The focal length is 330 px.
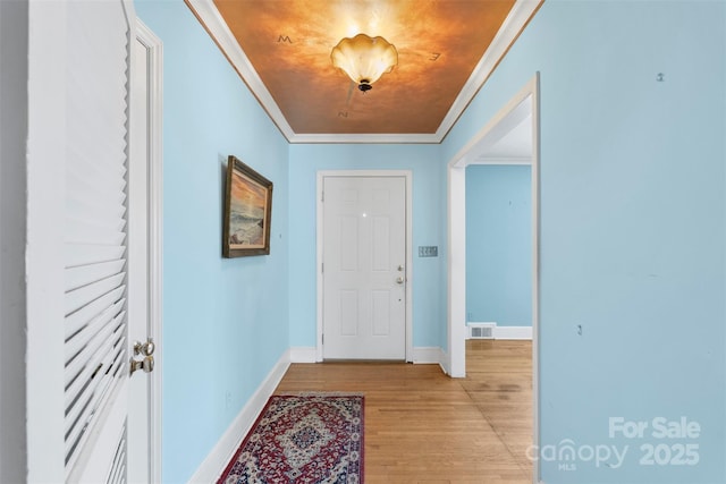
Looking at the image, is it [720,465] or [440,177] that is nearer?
[720,465]

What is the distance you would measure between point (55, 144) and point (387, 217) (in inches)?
135

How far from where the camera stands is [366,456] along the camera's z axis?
2031mm

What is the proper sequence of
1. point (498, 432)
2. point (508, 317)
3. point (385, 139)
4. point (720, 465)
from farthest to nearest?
point (508, 317) > point (385, 139) > point (498, 432) > point (720, 465)

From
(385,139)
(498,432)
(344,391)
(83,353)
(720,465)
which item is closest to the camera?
(83,353)

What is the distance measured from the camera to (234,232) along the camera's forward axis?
2018 millimetres

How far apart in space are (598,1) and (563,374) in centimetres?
144

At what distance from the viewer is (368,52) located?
1789 millimetres

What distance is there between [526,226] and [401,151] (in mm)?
2225

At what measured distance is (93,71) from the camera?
568mm

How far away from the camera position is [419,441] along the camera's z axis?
2.20 metres

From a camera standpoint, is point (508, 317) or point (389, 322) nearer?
point (389, 322)

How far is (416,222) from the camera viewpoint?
3.72m

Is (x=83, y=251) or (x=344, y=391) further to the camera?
(x=344, y=391)

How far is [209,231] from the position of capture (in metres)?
1.75

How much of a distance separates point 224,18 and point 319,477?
257 centimetres

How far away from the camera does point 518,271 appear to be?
15.2 ft

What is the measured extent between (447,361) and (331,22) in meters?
3.05

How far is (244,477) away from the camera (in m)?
1.83

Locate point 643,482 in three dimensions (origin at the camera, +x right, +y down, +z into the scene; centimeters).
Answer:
(86, 74, 101)

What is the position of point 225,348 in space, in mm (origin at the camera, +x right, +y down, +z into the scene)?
(-811, 627, 1942)

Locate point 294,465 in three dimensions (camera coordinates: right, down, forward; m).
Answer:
(-0.40, 1.31, 1.94)

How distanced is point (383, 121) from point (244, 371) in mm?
2538
